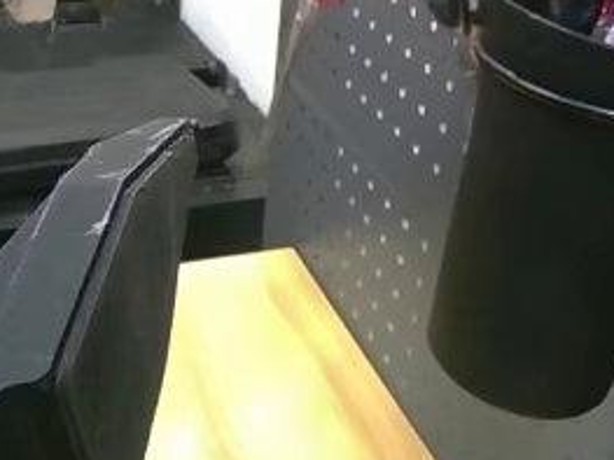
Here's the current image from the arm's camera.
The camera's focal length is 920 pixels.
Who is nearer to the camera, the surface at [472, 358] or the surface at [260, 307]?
the surface at [472, 358]
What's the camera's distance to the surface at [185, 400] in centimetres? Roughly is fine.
57 cm
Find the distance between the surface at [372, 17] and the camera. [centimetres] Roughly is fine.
54 cm
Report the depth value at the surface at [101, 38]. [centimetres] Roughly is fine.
127 cm
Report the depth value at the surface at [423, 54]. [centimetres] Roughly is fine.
49 cm
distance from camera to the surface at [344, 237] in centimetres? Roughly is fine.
63 cm
